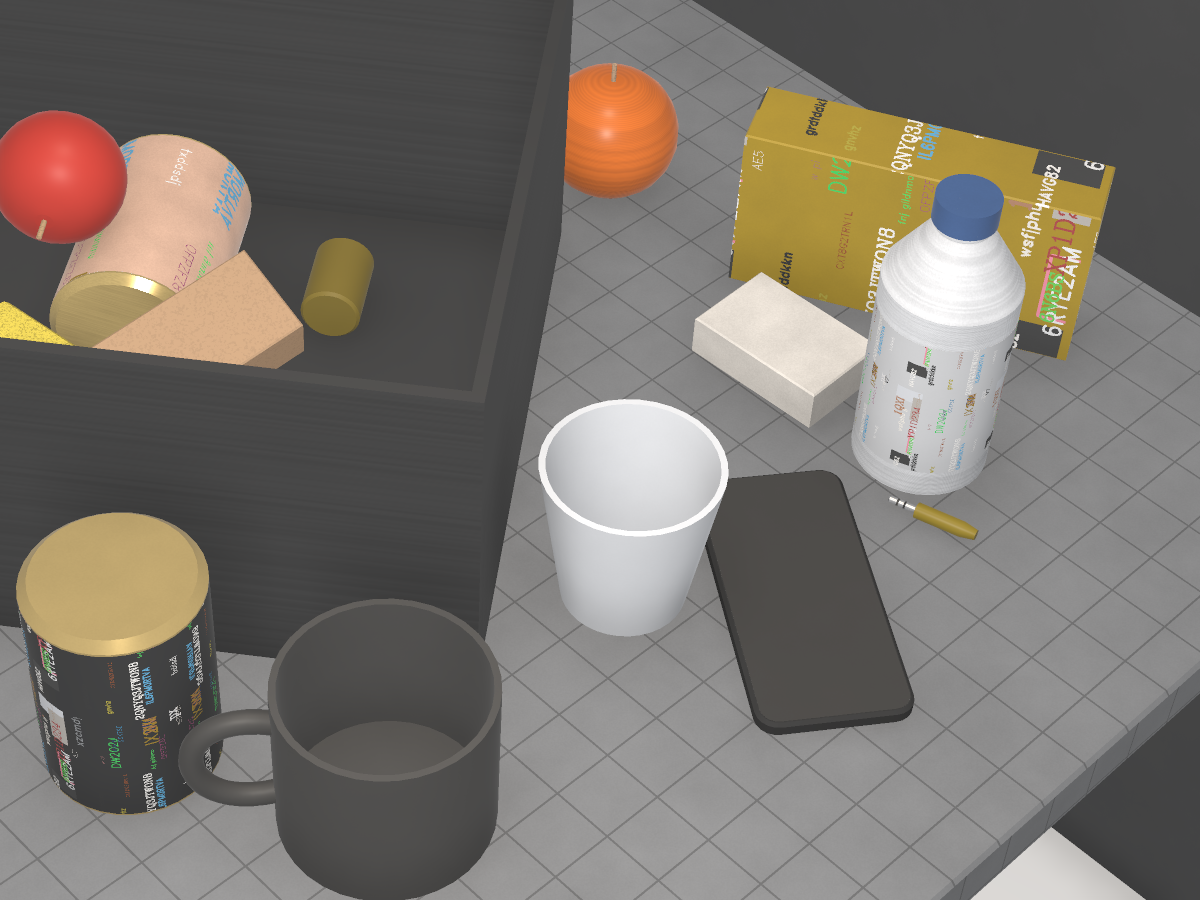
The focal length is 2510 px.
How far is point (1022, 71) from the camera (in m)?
1.53
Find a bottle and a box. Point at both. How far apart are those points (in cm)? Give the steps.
Bottle: pixel (939, 344), depth ~ 111.0 cm
Box: pixel (782, 348), depth ~ 121.0 cm
Difference across the image ~ 6.2 cm
Depth difference = 121.0 - 111.0 = 10.0 cm
Straight-line distance = sqrt(difference across the image**2 + depth difference**2) = sqrt(6.2**2 + 10.0**2) = 11.8 cm
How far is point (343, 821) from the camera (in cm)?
96.9
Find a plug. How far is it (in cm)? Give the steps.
Location: (937, 518)
Edge pixels: (888, 498), (976, 535)
Apparent size = sqrt((976 - 888)**2 + (535 - 498)**2) = 95 px
Real size ~ 4.4 cm
Distance = focal length * real size / apparent size = 2510 * 4.4 / 95 = 116.3 cm
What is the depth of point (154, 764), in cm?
100.3
